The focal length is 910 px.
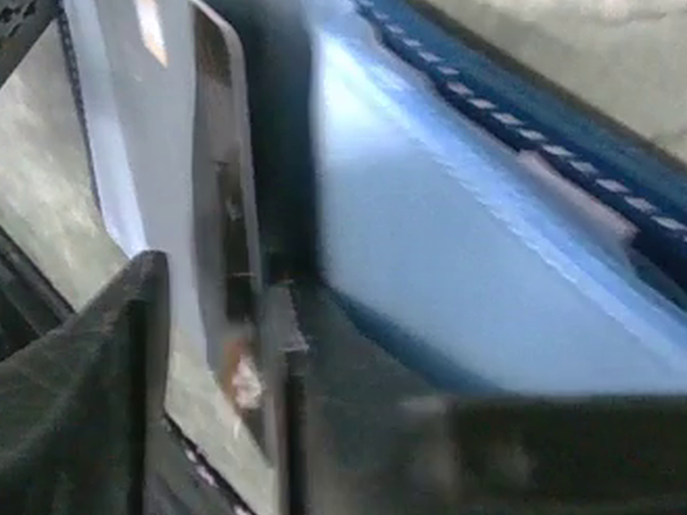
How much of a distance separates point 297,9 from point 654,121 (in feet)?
0.144

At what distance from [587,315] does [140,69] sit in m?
0.088

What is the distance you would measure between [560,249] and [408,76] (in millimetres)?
25

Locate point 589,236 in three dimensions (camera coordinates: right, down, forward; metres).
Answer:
(0.023, -0.002, 0.088)

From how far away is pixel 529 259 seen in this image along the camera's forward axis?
0.091 m

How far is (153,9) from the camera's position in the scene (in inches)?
5.08

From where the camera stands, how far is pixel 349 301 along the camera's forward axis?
4.93 inches

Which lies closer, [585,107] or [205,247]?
[585,107]

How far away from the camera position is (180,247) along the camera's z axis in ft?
0.535

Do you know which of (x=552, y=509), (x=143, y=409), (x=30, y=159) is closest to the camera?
(x=552, y=509)

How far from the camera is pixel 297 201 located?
0.409 ft

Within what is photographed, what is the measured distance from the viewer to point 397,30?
0.100m

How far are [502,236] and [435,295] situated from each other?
0.016 m

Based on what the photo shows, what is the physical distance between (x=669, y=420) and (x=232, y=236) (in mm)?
106

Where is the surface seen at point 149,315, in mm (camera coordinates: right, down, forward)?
(-29, 9, 136)

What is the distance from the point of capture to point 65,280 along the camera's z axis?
1.072 ft

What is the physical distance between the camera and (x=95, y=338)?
0.340 ft

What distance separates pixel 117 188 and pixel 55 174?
89mm

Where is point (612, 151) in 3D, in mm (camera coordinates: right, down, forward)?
(25, -10, 86)

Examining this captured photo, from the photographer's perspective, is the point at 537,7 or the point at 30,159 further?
the point at 30,159

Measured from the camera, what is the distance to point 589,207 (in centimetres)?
8.9

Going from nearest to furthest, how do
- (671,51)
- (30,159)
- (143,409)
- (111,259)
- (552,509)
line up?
(552,509)
(671,51)
(143,409)
(111,259)
(30,159)

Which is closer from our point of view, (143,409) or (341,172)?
(341,172)
